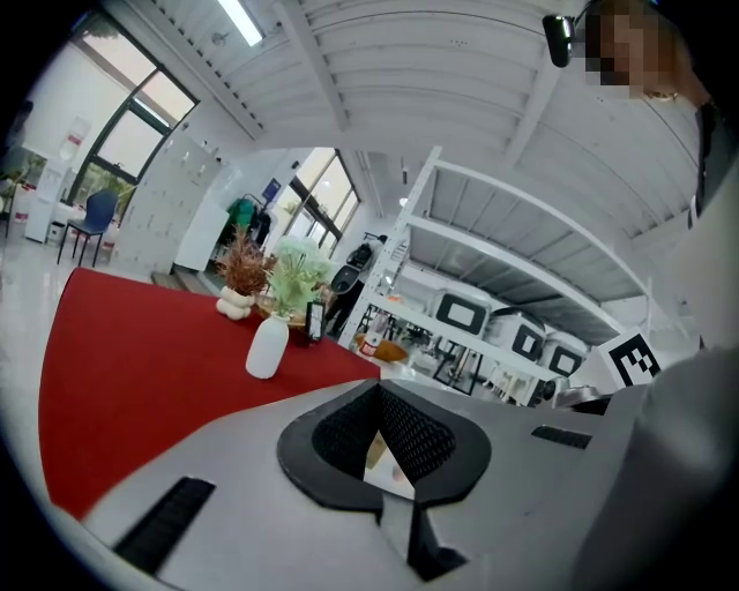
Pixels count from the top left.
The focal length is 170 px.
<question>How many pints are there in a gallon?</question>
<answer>Eight pints</answer>
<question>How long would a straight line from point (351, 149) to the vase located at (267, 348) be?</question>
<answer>About 2.40 m</answer>
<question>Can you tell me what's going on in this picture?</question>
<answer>A gripper is held near a red-covered table with vases of flowers on it, in a bright white room with metal shelving, lockers and tall windows.</answer>
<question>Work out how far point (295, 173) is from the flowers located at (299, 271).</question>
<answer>About 4.28 m</answer>
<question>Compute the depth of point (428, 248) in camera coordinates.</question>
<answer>About 1.03 m</answer>
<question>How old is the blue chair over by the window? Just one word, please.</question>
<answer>Unknown</answer>
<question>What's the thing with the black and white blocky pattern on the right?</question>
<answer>It's a square printed marker, like the ones cameras use for tracking.</answer>
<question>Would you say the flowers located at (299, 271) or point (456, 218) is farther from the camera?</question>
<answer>Point (456, 218)</answer>
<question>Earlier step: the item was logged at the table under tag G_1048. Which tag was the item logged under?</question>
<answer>Tag G_1048</answer>
